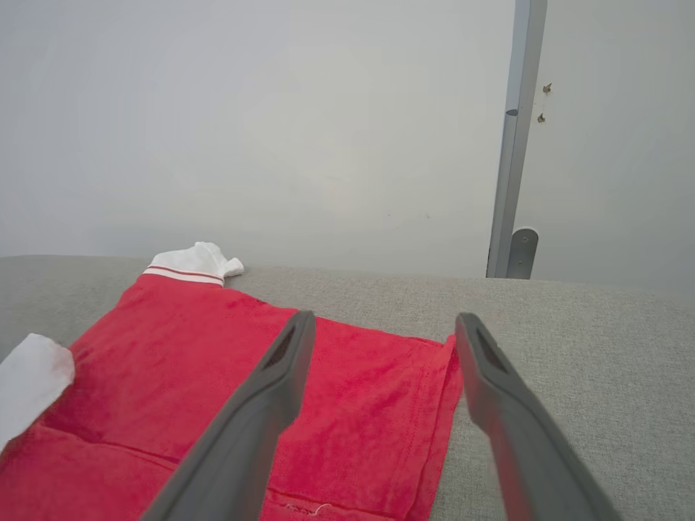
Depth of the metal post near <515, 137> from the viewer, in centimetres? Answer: 50.1
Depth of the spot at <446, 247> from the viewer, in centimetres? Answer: 59.5
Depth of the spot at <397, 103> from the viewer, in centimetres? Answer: 46.6
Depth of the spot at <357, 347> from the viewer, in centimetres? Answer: 31.4
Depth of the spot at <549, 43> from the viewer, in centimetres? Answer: 44.0
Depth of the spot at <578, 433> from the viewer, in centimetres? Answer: 23.2
